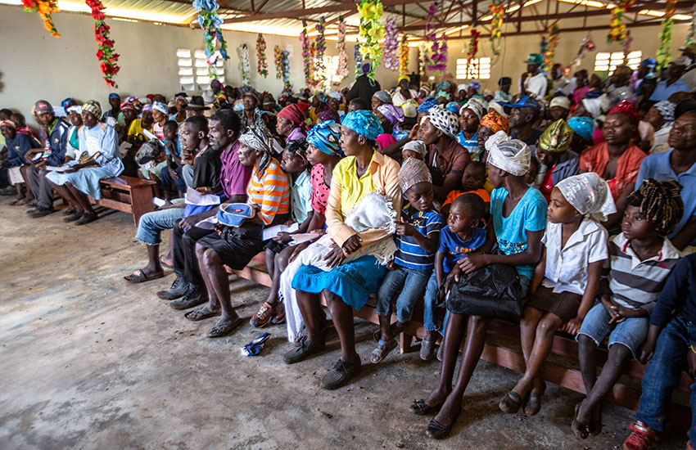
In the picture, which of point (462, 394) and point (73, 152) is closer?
point (462, 394)

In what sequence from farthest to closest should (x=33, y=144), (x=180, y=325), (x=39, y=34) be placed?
1. (x=39, y=34)
2. (x=33, y=144)
3. (x=180, y=325)

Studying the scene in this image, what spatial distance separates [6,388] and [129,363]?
2.35 feet

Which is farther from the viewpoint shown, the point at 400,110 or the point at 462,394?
the point at 400,110

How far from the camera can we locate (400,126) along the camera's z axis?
6035 mm

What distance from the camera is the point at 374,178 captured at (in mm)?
2918

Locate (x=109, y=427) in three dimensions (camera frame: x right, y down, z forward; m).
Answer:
(-1.32, 1.12, 2.38)

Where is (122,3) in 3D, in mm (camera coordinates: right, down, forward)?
(-5833, -5727, 11156)

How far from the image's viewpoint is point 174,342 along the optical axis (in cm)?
321

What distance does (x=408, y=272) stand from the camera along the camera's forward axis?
9.19 ft

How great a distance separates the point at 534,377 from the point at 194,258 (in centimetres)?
273

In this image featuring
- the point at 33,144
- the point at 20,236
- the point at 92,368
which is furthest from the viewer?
the point at 33,144

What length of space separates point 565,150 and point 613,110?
2.18 feet

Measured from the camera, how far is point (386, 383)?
2.67m

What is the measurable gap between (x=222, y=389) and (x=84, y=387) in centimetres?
89

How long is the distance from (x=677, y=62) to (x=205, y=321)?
368 inches

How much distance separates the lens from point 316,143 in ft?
10.3

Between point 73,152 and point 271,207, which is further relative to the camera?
point 73,152

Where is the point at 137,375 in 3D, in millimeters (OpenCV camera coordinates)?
(-1376, 984, 2826)

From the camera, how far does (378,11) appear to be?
308 inches

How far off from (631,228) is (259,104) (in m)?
6.41

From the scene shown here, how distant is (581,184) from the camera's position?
223 cm

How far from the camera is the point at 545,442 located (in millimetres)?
2162
